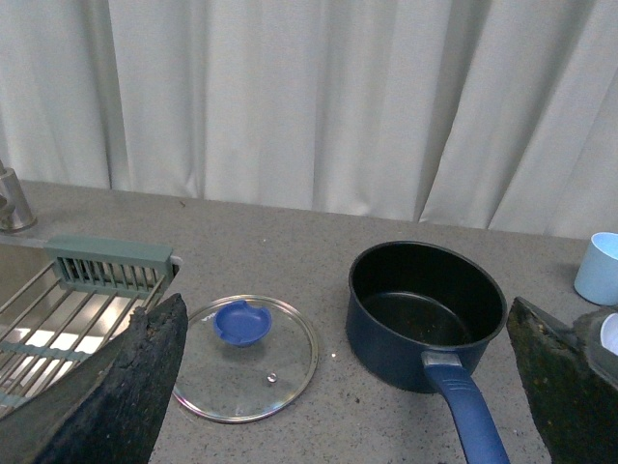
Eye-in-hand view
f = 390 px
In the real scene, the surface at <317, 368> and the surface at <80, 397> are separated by 38.5 centimeters, point to point.
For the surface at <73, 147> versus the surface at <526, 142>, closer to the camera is the surface at <526, 142>.
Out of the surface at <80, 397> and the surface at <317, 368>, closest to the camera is the surface at <80, 397>.
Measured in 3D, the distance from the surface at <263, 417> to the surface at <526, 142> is 55.9 centimeters.
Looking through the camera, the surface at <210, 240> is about 62.4 centimeters away.
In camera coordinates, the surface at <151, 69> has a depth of 60.0 centimeters.
